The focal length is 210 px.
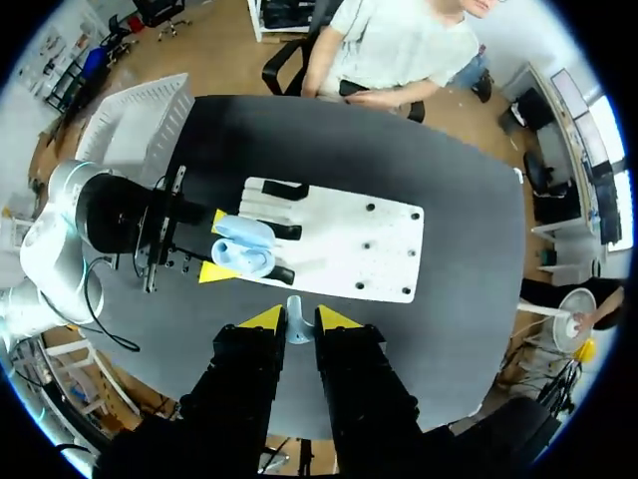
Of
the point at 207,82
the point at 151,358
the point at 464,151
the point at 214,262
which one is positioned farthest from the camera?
the point at 207,82

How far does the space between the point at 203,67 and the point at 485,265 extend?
6.957 ft

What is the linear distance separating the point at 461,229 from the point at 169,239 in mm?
444

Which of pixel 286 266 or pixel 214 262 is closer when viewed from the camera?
pixel 214 262

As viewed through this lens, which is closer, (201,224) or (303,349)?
(201,224)

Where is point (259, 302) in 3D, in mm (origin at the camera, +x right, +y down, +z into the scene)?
(-74, 107, 307)

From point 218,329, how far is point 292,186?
263 mm

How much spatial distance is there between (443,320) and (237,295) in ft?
1.190

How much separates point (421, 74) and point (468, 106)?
1343 mm

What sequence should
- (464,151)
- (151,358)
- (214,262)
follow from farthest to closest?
(464,151), (151,358), (214,262)

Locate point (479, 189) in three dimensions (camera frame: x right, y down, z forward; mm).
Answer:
(370, -94, 334)

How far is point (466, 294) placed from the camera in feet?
1.018

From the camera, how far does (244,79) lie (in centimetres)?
118.4

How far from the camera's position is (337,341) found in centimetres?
8.1

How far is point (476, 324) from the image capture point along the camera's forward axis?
303 mm

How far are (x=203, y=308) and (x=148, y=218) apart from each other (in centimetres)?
21.4

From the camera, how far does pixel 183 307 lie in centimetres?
30.3

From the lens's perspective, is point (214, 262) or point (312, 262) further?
point (312, 262)

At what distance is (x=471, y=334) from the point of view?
0.301 m

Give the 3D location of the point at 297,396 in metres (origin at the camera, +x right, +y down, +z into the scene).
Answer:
(-0.018, 0.287, 0.289)

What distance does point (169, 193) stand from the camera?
0.502 feet

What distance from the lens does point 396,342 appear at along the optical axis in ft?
0.987

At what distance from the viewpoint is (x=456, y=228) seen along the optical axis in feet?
1.063
